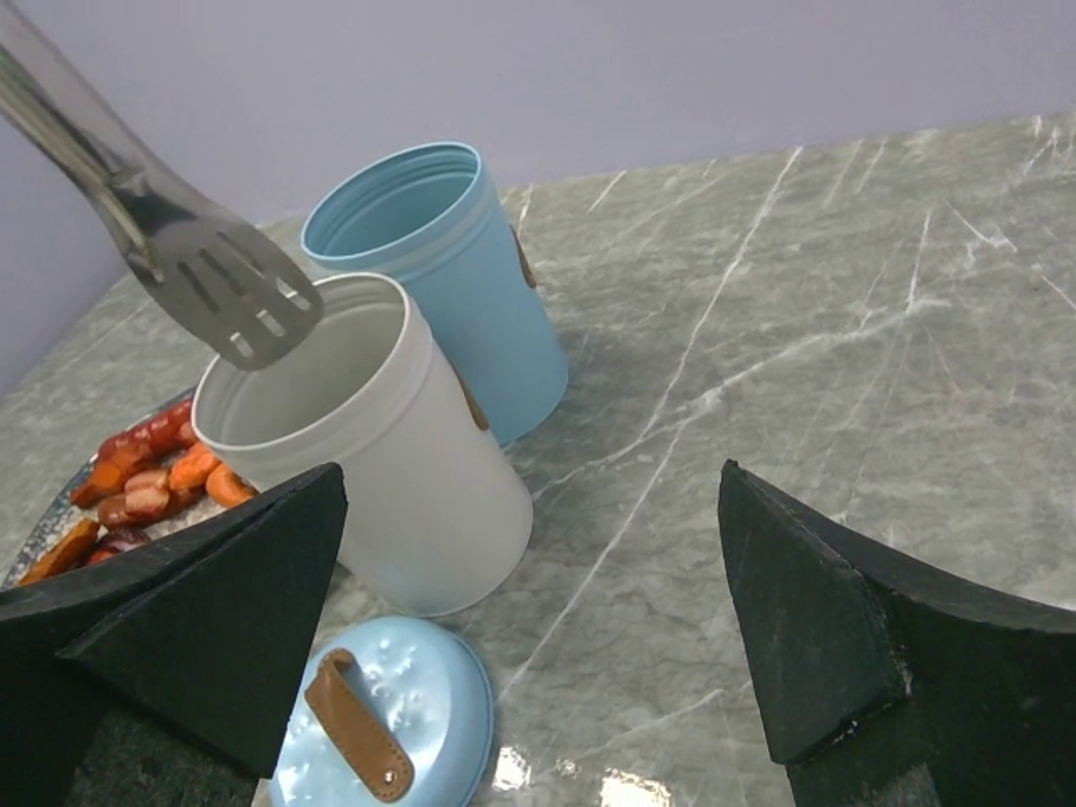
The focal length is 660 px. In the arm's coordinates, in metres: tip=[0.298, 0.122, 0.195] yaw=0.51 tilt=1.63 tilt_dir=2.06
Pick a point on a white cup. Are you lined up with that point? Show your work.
White cup: pixel (362, 454)
Going straight down, the gripper lands at: (685, 735)
Error right in the image ~ -0.096 m
Error up in the image ~ 0.077 m
Image right, in the arm's axes = (cos(yaw), sin(yaw)) = (cos(0.51), sin(0.51)) = (0.873, 0.488)
Image up, in the arm's axes = (-sin(yaw), cos(yaw)) = (-0.488, 0.873)
Move = error right * image right + error up * image up = -0.096 * (0.873, 0.488) + 0.077 * (-0.488, 0.873) = (-0.121, 0.020) m
New position = tip + move = (0.298, 0.122) + (-0.121, 0.020) = (0.177, 0.142) m
Length of the move = sqrt((-0.121)**2 + 0.020**2) = 0.123 m
Lined up (within 0.02 m)? 0.123 >= 0.02, so no
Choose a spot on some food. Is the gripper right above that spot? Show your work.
Food: pixel (145, 479)
Going straight down, the gripper lands at: (685, 735)
Error right in the image ~ -0.348 m
Error up in the image ~ 0.184 m
Image right, in the arm's axes = (cos(yaw), sin(yaw)) = (cos(0.51), sin(0.51)) = (0.873, 0.488)
Image up, in the arm's axes = (-sin(yaw), cos(yaw)) = (-0.488, 0.873)
Move = error right * image right + error up * image up = -0.348 * (0.873, 0.488) + 0.184 * (-0.488, 0.873) = (-0.394, -0.009) m
New position = tip + move = (0.298, 0.122) + (-0.394, -0.009) = (-0.096, 0.113) m
Length of the move = sqrt((-0.394)**2 + (-0.009)**2) = 0.394 m
Lined up (within 0.02 m)? 0.394 >= 0.02, so no
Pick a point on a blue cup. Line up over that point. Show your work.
Blue cup: pixel (446, 253)
Going straight down, the gripper lands at: (685, 735)
Error right in the image ~ -0.069 m
Error up in the image ~ 0.191 m
Image right, in the arm's axes = (cos(yaw), sin(yaw)) = (cos(0.51), sin(0.51)) = (0.873, 0.488)
Image up, in the arm's axes = (-sin(yaw), cos(yaw)) = (-0.488, 0.873)
Move = error right * image right + error up * image up = -0.069 * (0.873, 0.488) + 0.191 * (-0.488, 0.873) = (-0.153, 0.133) m
New position = tip + move = (0.298, 0.122) + (-0.153, 0.133) = (0.145, 0.255) m
Length of the move = sqrt((-0.153)**2 + 0.133**2) = 0.203 m
Lined up before the move (within 0.02 m)? 0.203 >= 0.02, so no
